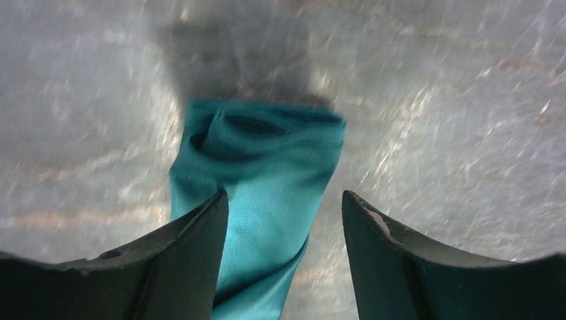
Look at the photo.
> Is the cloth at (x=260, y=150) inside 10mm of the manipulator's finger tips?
no
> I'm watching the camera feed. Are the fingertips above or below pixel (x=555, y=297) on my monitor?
above
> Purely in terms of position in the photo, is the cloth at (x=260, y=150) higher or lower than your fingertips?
higher
